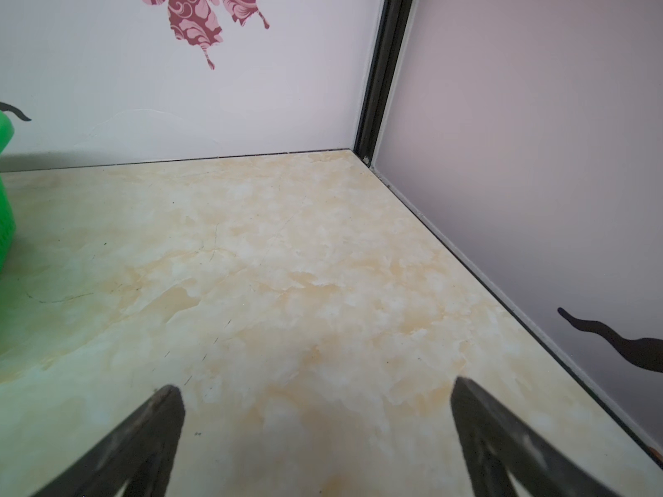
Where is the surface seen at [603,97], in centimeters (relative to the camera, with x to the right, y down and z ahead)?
(23.7, -12.4, 25.4)

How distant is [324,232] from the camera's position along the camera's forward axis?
0.334m

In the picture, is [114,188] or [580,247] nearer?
[580,247]

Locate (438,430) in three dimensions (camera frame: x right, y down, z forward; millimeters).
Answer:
(72, 115, 197)

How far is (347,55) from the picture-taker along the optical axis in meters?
0.450

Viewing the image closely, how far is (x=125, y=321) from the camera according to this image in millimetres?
204

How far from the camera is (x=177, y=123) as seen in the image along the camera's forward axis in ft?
1.291

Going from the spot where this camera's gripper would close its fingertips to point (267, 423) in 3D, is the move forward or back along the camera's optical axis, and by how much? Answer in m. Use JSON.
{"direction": "forward", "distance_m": 0.085}

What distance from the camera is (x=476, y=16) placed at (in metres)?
0.340

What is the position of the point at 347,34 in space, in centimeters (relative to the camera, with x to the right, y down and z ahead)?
(2.4, -31.4, 43.3)

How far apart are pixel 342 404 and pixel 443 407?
0.074 metres

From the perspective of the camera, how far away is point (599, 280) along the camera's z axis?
0.897 ft

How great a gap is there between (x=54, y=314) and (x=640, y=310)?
47.1cm

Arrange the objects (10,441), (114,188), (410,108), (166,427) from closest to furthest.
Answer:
(166,427), (10,441), (114,188), (410,108)

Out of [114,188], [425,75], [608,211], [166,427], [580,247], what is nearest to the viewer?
[166,427]

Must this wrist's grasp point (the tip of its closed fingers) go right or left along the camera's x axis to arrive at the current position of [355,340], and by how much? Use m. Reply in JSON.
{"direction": "right", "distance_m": 0.024}

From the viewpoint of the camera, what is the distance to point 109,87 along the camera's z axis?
338mm

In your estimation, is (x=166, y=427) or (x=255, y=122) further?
(x=255, y=122)

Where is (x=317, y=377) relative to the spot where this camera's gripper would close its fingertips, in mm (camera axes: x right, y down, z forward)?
(-6, 41, 112)

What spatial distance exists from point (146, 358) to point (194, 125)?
33.6 cm

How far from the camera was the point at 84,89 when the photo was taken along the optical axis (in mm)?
328

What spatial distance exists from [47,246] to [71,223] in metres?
0.033

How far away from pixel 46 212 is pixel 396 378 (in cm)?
36.9

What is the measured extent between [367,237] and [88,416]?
0.924ft

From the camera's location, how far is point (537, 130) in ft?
0.989

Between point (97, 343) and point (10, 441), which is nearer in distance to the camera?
point (10, 441)

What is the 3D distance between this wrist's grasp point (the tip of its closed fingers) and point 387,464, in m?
0.117
